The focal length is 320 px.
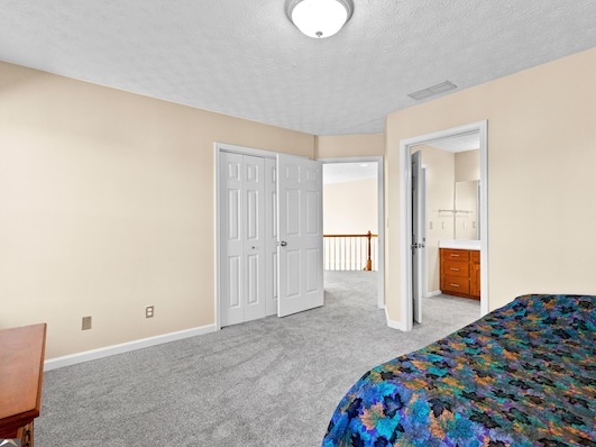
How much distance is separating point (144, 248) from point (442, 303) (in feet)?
13.1

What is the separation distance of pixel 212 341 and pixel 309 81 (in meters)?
2.71

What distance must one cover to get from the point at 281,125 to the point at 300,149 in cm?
48

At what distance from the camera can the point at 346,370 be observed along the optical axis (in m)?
2.61

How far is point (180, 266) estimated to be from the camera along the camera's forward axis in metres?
3.43

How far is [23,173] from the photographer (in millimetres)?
2637

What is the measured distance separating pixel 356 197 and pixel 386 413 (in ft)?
29.2

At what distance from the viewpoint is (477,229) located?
17.5 feet

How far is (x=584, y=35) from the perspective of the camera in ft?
6.71

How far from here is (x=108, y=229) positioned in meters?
3.01

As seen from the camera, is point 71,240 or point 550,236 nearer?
point 550,236

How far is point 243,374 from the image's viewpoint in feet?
8.45

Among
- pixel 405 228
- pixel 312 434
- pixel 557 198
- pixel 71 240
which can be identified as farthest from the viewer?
pixel 405 228

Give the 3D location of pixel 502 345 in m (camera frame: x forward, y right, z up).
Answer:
(1.56, 1.03, -0.61)

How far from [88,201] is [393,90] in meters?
2.99

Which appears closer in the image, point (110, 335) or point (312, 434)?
point (312, 434)

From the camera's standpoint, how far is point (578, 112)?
2.26m

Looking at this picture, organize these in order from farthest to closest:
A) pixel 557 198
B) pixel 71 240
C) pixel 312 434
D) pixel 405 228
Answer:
pixel 405 228, pixel 71 240, pixel 557 198, pixel 312 434

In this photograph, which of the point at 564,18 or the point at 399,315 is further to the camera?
the point at 399,315

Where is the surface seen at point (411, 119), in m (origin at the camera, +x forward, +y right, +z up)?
(3.41, 1.24, 1.13)

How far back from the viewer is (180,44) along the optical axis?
225cm

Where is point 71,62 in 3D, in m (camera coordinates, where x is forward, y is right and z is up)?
(2.53, -1.76, 1.25)

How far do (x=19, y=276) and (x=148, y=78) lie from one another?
1933mm
